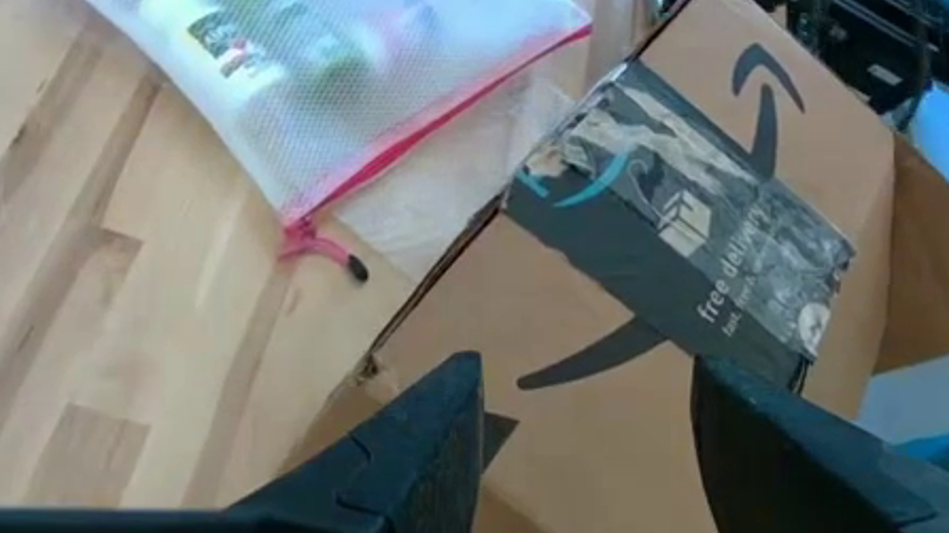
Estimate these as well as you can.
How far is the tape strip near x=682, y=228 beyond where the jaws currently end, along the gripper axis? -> About 0.102m
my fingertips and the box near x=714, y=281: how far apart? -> About 0.109m
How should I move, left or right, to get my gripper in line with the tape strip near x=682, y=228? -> Right
